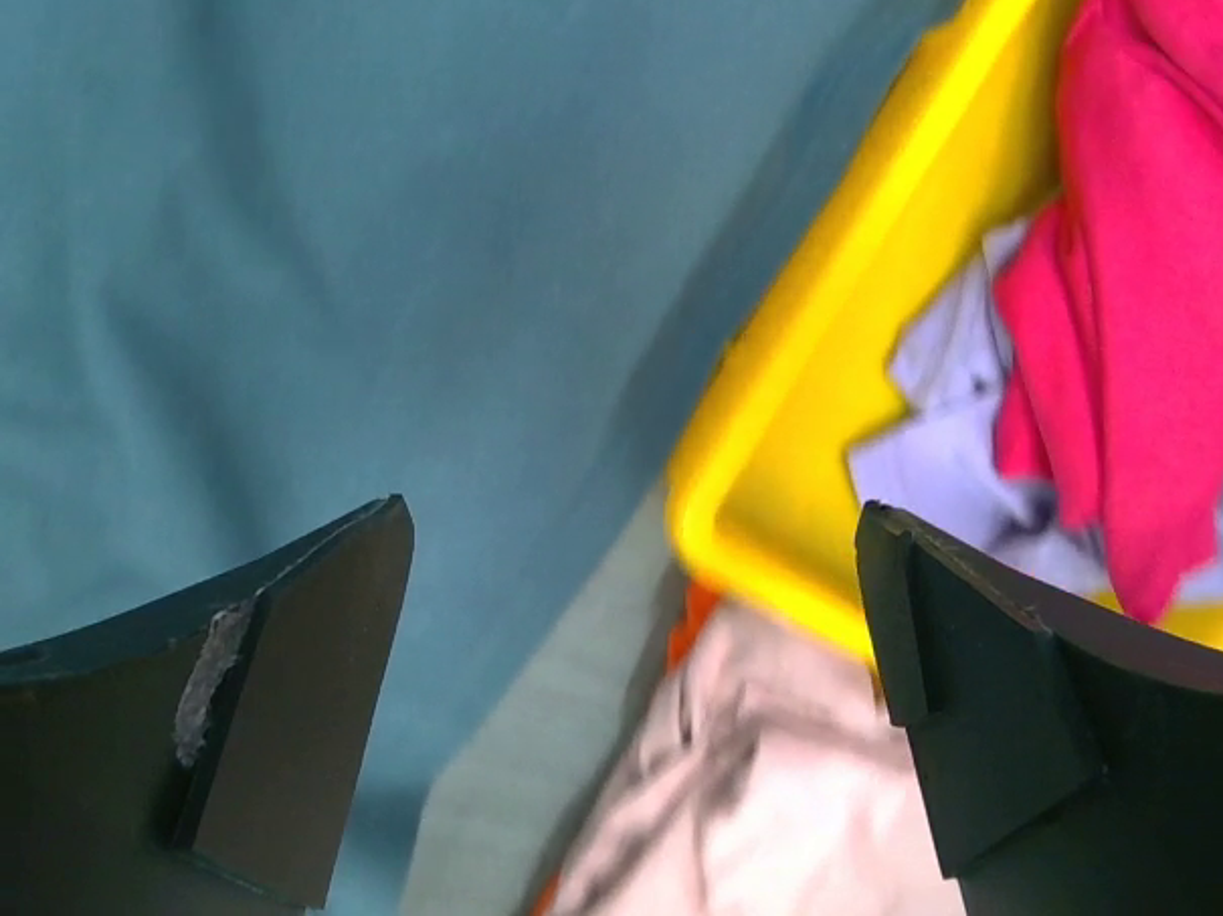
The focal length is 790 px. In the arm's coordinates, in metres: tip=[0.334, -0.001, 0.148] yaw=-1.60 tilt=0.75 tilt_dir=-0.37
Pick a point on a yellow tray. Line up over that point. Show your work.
Yellow tray: pixel (955, 158)
Spot straight below the gripper: (527, 416)
Offset right in the image: about 0.160 m
Offset up in the image: about 0.094 m
Image right, in the arm's axes = (cos(yaw), sin(yaw)) = (cos(-1.60), sin(-1.60)) = (-0.029, -1.000)
Image up, in the arm's axes = (-sin(yaw), cos(yaw)) = (1.000, -0.029)
Move = offset right * image right + offset up * image up = 0.160 * (-0.029, -1.000) + 0.094 * (1.000, -0.029) = (0.089, -0.163) m
Goal = tip + move = (0.334, -0.001) + (0.089, -0.163) = (0.423, -0.164) m
Distance to move = sqrt(0.089^2 + (-0.163)^2) = 0.186 m
Already lined up (within 0.02 m)? 0.186 >= 0.02, so no
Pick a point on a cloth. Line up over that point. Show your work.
Cloth: pixel (1143, 298)
Spot straight below the gripper: (527, 416)
Offset right in the image: about 0.196 m
Offset up in the image: about 0.044 m
Image right, in the arm's axes = (cos(yaw), sin(yaw)) = (cos(-1.60), sin(-1.60)) = (-0.029, -1.000)
Image up, in the arm's axes = (-sin(yaw), cos(yaw)) = (1.000, -0.029)
Move = offset right * image right + offset up * image up = 0.196 * (-0.029, -1.000) + 0.044 * (1.000, -0.029) = (0.038, -0.197) m
Goal = tip + move = (0.334, -0.001) + (0.038, -0.197) = (0.372, -0.198) m
Distance to move = sqrt(0.038^2 + (-0.197)^2) = 0.201 m
Already lined up (within 0.02 m)? 0.201 >= 0.02, so no
